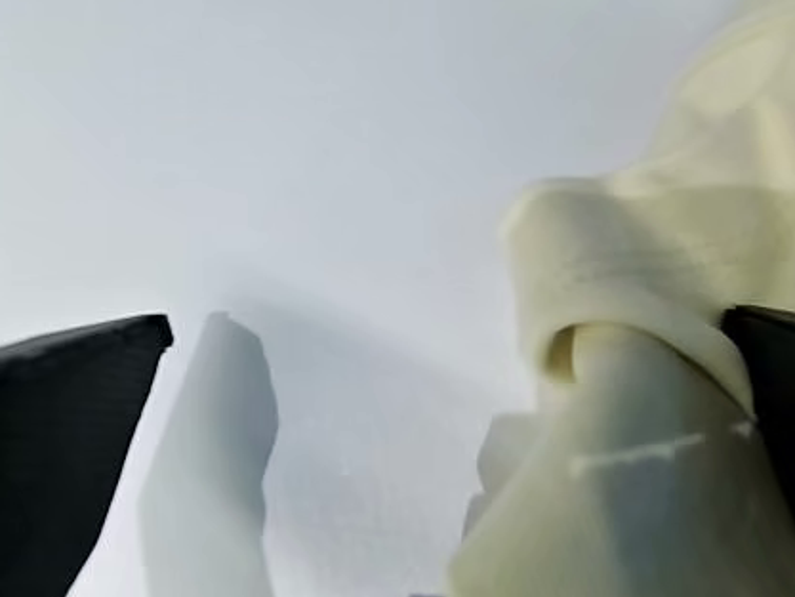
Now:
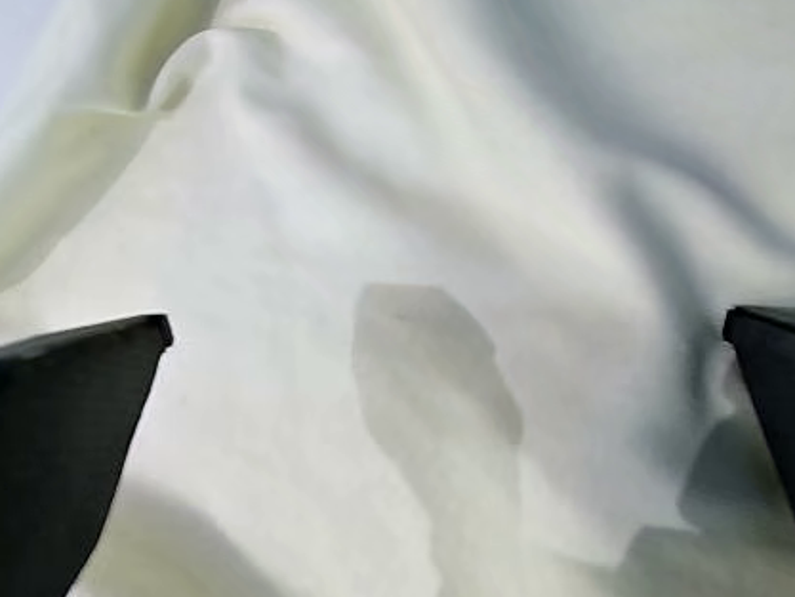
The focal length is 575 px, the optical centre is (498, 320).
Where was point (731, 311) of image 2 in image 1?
on the gripper
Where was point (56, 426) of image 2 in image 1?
on the gripper
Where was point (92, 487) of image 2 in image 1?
on the gripper
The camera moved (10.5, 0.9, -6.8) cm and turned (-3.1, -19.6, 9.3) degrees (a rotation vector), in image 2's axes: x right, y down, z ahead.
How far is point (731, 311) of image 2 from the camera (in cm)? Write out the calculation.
Match in image 1: it moves with the camera, so can't triangulate
Estimated depth ≈ 9.7 cm
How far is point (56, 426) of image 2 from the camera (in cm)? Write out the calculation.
Match in image 1: it moves with the camera, so can't triangulate
Estimated depth ≈ 7.5 cm
